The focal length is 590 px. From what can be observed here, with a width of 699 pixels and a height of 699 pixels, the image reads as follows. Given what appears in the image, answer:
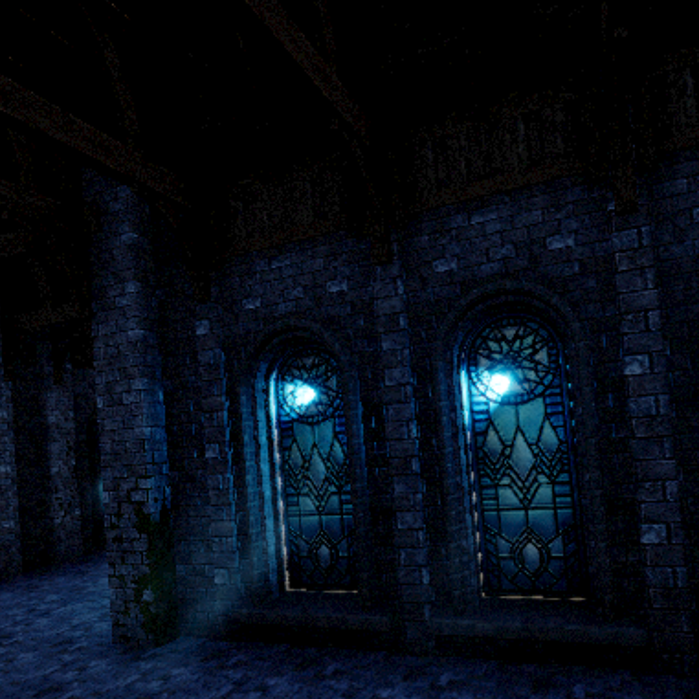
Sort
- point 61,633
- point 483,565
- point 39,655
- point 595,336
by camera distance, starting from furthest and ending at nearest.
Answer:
point 61,633 > point 39,655 > point 483,565 > point 595,336

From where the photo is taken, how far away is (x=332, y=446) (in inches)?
343

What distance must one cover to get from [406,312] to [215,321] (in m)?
3.07

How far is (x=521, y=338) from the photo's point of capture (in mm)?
7840

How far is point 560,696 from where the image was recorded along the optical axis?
598cm

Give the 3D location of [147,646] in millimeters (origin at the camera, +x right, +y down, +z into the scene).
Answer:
(-3134, 4624, 8567)

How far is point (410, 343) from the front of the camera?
8.02 meters

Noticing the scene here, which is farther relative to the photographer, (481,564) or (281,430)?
(281,430)

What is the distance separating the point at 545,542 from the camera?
741 centimetres

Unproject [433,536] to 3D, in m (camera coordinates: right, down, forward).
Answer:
(1.12, 2.51, 7.58)

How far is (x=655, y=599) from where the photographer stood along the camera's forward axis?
646cm

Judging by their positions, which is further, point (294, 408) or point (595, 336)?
point (294, 408)

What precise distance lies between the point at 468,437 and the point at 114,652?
6.25 m

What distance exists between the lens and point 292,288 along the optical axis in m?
8.82

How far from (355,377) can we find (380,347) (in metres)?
0.54

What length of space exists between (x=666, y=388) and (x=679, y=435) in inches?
22.1

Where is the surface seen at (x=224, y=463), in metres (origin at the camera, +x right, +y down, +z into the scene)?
(-1.93, 1.79, 8.88)

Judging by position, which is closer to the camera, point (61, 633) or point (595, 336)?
point (595, 336)

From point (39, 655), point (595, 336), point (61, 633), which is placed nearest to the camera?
point (595, 336)

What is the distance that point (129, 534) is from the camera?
8.92m

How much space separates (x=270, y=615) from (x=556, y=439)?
15.2ft

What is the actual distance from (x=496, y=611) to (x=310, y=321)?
458 centimetres

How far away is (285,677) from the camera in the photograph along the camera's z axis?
7001 mm
